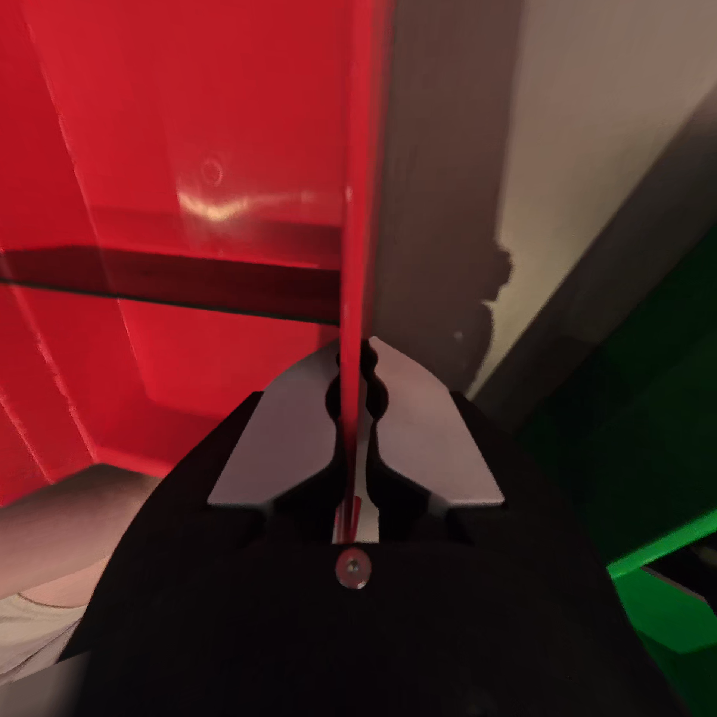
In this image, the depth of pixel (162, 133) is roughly 6 inches.
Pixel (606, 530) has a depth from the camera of 3 inches.
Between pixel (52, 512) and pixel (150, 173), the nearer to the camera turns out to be pixel (150, 173).
